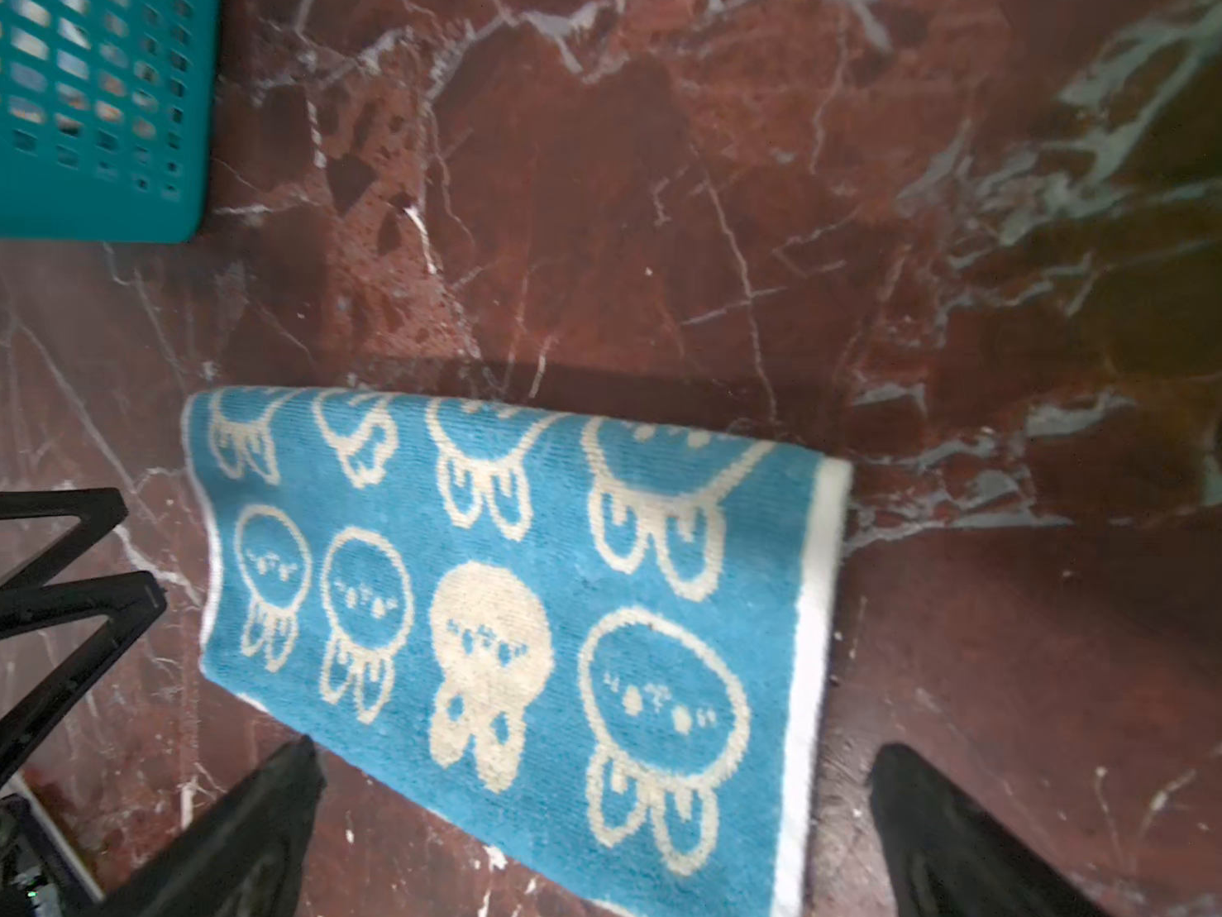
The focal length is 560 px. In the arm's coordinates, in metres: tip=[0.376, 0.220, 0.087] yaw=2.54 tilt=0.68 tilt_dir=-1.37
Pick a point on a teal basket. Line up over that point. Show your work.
Teal basket: at (14, 78)
Spot straight below the gripper: (698, 646)
Offset right in the picture: about -0.228 m
Offset up in the picture: about 0.173 m
Picture right, in the arm's axes = (cos(yaw), sin(yaw)) = (cos(2.54), sin(2.54)) = (-0.824, 0.566)
Picture up, in the arm's axes = (-sin(yaw), cos(yaw)) = (-0.566, -0.824)
Move = offset right * picture right + offset up * picture up = -0.228 * (-0.824, 0.566) + 0.173 * (-0.566, -0.824) = (0.090, -0.272) m
Target = tip + move = (0.376, 0.220) + (0.090, -0.272) = (0.466, -0.052) m
Distance to move = sqrt(0.090^2 + (-0.272)^2) = 0.287 m
Lined up before moving (within 0.02 m)? 0.287 >= 0.02, so no
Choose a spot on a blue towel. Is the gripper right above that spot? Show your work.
Blue towel: at (527, 601)
Spot straight below the gripper: (698, 646)
Offset right in the picture: about -0.057 m
Offset up in the picture: about 0.003 m
Picture right, in the arm's axes = (cos(yaw), sin(yaw)) = (cos(2.54), sin(2.54)) = (-0.824, 0.566)
Picture up, in the arm's axes = (-sin(yaw), cos(yaw)) = (-0.566, -0.824)
Move = offset right * picture right + offset up * picture up = -0.057 * (-0.824, 0.566) + 0.003 * (-0.566, -0.824) = (0.045, -0.035) m
Target = tip + move = (0.376, 0.220) + (0.045, -0.035) = (0.421, 0.185) m
Distance to move = sqrt(0.045^2 + (-0.035)^2) = 0.057 m
Lined up (within 0.02 m)? 0.057 >= 0.02, so no
